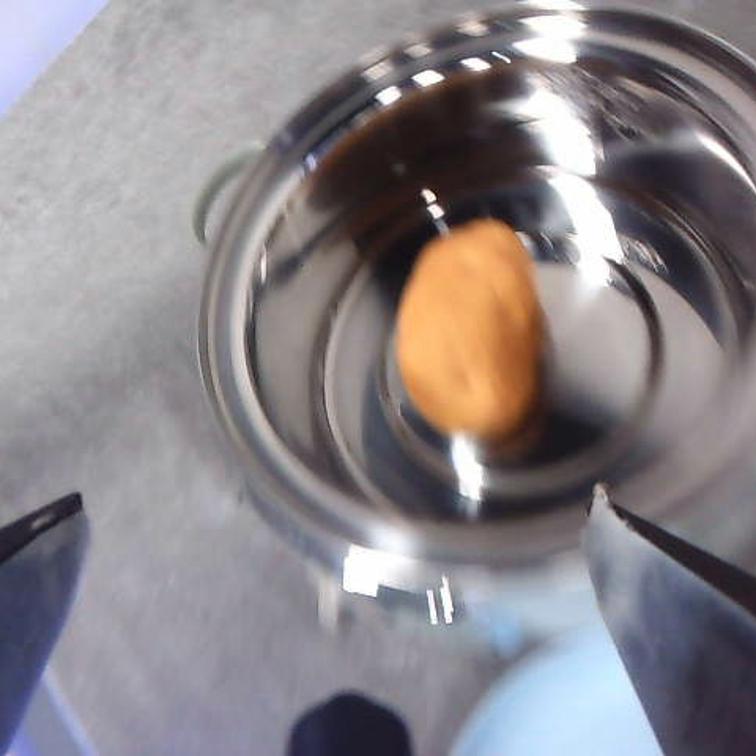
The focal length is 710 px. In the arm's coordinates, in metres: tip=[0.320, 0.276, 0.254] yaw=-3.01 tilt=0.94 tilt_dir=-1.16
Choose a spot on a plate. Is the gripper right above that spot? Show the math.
Plate: pixel (563, 709)
Going straight down, the gripper lands at: (506, 672)
Gap right in the image ≈ 0.023 m
Gap up in the image ≈ -0.016 m
Image right, in the arm's axes = (cos(yaw), sin(yaw)) = (cos(-3.01), sin(-3.01)) = (-0.991, -0.131)
Image up, in the arm's axes = (-sin(yaw), cos(yaw)) = (0.131, -0.991)
Move = gap right × image right + gap up × image up = 0.023 × (-0.991, -0.131) + (-0.016) × (0.131, -0.991) = (-0.025, 0.013) m
Goal = tip + move = (0.320, 0.276) + (-0.025, 0.013) = (0.295, 0.289) m
Length of the move = √((-0.025)² + 0.013²) = 0.028 m
Lined up (within 0.02 m)? 0.028 ≥ 0.02, so no
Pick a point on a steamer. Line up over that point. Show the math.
Steamer: pixel (248, 394)
Going straight down, the gripper lands at: (506, 672)
Gap right in the image ≈ -0.079 m
Gap up in the image ≈ 0.093 m
Image right, in the arm's axes = (cos(yaw), sin(yaw)) = (cos(-3.01), sin(-3.01)) = (-0.991, -0.131)
Image up, in the arm's axes = (-sin(yaw), cos(yaw)) = (0.131, -0.991)
Move = gap right × image right + gap up × image up = -0.079 × (-0.991, -0.131) + 0.093 × (0.131, -0.991) = (0.090, -0.082) m
Goal = tip + move = (0.320, 0.276) + (0.090, -0.082) = (0.410, 0.194) m
Length of the move = √(0.090² + (-0.082)²) = 0.122 m
Lined up before the move (within 0.02 m)? 0.122 ≥ 0.02, so no
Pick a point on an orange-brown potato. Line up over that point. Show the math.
Orange-brown potato: pixel (468, 331)
Going straight down, the gripper lands at: (506, 672)
Gap right in the image ≈ 0.012 m, after correcting for the viewing angle (in raw pixels, the point is left of the landing spot)
Gap up in the image ≈ 0.112 m
Image right, in the arm's axes = (cos(yaw), sin(yaw)) = (cos(-3.01), sin(-3.01)) = (-0.991, -0.131)
Image up, in the arm's axes = (-sin(yaw), cos(yaw)) = (0.131, -0.991)
Move = gap right × image right + gap up × image up = 0.012 × (-0.991, -0.131) + 0.112 × (0.131, -0.991) = (0.003, -0.113) m
Goal = tip + move = (0.320, 0.276) + (0.003, -0.113) = (0.323, 0.163) m
Length of the move = √(0.003² + (-0.113)²) = 0.113 m
Lined up before the move (within 0.02 m)? 0.113 ≥ 0.02, so no
